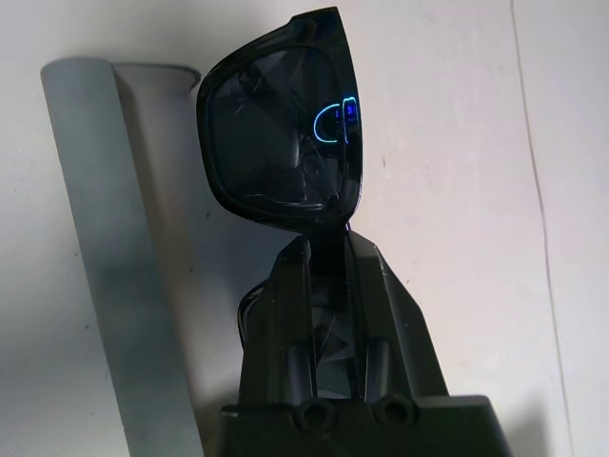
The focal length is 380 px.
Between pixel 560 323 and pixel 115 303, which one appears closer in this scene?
pixel 115 303

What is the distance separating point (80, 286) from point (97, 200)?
33 millimetres

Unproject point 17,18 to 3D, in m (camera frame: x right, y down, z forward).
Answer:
(-0.101, -0.075, 0.134)

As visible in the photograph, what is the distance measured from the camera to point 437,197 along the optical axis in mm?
258

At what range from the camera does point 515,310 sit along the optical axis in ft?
1.004

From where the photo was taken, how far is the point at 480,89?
0.293m

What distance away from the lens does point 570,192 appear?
373 millimetres

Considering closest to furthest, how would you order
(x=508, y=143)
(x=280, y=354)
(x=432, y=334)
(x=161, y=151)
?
1. (x=280, y=354)
2. (x=161, y=151)
3. (x=432, y=334)
4. (x=508, y=143)

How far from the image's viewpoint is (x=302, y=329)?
0.087 meters

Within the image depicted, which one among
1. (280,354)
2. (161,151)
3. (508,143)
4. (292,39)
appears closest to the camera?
(280,354)

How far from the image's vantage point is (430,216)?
253 millimetres

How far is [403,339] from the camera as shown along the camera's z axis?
3.34 inches

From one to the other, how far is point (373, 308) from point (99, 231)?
106 mm

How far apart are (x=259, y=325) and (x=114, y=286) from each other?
0.252 ft

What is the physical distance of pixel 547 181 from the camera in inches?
13.66

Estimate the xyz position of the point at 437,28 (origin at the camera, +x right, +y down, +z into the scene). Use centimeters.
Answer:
(9.9, -14.2, 26.6)

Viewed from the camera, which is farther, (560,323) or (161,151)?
(560,323)

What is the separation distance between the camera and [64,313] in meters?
0.136

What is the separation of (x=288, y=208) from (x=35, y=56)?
0.110 metres

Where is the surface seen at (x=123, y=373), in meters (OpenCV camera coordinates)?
(-0.067, 0.055, 0.141)

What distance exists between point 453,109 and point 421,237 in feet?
0.335

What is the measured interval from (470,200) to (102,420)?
0.862 feet

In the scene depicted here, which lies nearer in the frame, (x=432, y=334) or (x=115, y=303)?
(x=115, y=303)
